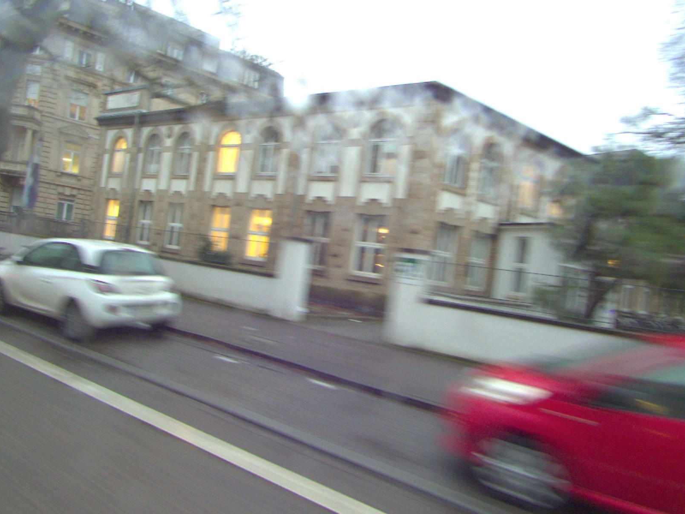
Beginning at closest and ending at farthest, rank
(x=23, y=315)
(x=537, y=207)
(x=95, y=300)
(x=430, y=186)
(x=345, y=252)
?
(x=95, y=300)
(x=23, y=315)
(x=430, y=186)
(x=345, y=252)
(x=537, y=207)

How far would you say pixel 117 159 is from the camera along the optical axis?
2446 centimetres

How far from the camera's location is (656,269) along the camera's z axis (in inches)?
326

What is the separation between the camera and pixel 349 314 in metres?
11.9

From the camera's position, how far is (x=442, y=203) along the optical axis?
15.8 meters

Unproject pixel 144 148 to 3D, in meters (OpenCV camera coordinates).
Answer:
(-10.80, -5.70, 22.90)

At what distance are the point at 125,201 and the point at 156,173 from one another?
2624 mm

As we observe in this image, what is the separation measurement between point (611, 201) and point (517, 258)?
6299 millimetres

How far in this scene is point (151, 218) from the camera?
2330cm

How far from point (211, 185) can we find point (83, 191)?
18.2m

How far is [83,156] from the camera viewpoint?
105 feet

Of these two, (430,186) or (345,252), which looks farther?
(345,252)

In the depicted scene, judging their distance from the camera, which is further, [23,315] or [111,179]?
[111,179]

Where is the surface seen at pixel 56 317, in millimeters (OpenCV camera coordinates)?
(-4459, 905, 6424)

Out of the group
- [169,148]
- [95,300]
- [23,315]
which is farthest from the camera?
[169,148]

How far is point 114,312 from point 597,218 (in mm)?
10892

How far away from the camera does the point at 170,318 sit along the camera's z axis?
728 cm

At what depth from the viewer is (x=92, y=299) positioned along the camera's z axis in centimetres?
613

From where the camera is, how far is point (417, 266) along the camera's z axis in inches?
335

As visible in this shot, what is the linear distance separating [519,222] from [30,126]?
3279 centimetres

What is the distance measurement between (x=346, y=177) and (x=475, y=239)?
5.68 metres

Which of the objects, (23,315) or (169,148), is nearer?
(23,315)

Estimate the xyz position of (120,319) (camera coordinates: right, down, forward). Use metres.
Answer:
(-3.41, 0.92, 6.36)
